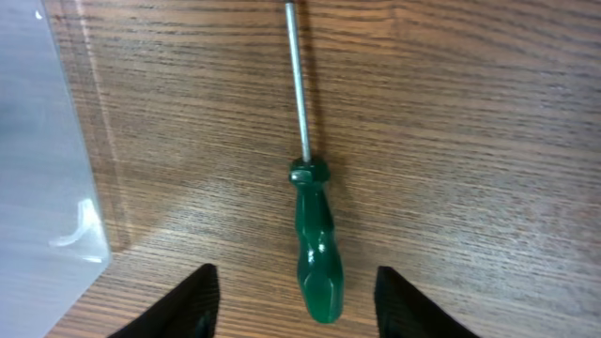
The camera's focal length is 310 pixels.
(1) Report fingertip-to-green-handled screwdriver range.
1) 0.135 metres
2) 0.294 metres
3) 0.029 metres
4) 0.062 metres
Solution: 3
